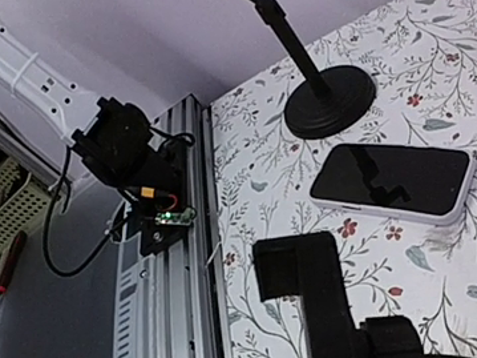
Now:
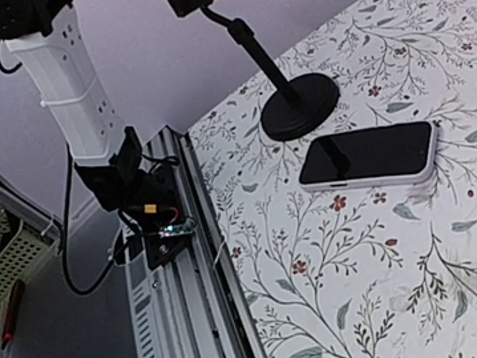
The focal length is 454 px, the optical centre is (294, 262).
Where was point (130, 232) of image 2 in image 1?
[131, 208]
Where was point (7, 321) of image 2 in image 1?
[4, 272]
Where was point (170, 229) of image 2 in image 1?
[168, 216]
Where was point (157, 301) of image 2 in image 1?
[142, 293]
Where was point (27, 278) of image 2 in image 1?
[30, 231]
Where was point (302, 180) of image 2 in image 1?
[312, 192]
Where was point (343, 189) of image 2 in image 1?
[356, 213]
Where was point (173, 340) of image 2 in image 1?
[149, 341]
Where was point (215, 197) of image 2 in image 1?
[222, 189]
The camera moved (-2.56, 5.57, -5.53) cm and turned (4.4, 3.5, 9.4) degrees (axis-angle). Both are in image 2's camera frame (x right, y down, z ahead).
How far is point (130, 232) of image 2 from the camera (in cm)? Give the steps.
In image 1: (131, 208)
Lens distortion: too large to triangulate
Depth ~ 65.6 cm
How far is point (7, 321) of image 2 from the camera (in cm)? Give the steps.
In image 1: (4, 272)
Lens distortion: too large to triangulate
Depth ~ 75.5 cm
